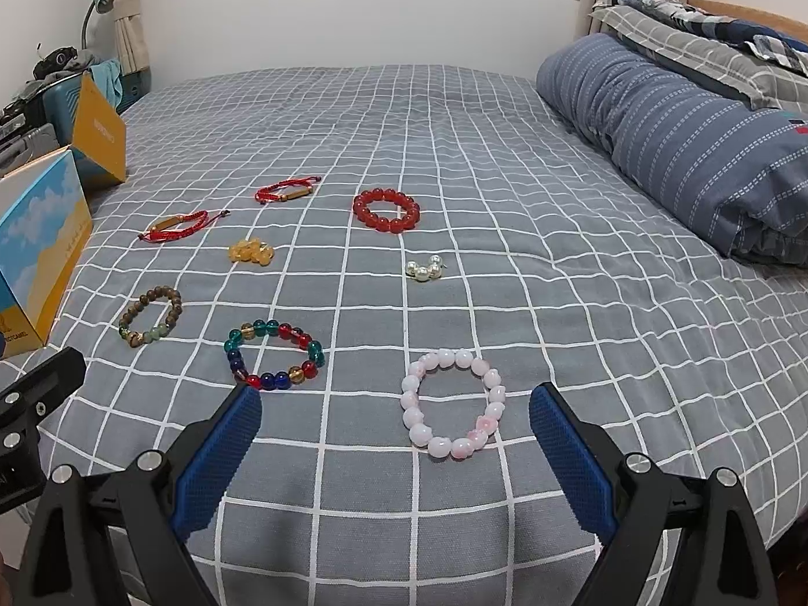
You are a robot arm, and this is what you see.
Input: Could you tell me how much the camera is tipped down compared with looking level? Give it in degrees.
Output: 42
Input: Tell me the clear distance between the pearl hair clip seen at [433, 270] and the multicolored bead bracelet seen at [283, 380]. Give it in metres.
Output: 0.10
